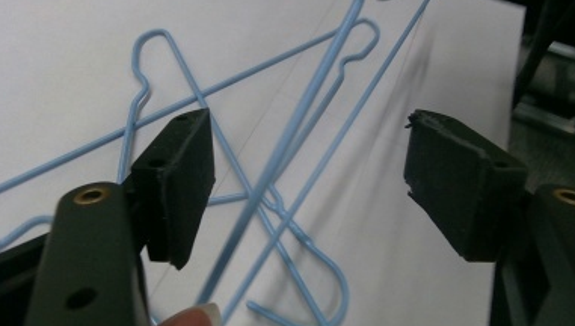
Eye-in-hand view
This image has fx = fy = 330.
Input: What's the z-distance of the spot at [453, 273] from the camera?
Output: 22.3 centimetres.
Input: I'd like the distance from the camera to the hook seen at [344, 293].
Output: 21.1 centimetres.
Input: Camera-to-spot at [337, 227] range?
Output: 23.2 centimetres.
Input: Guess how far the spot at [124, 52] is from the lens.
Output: 29.1 centimetres.
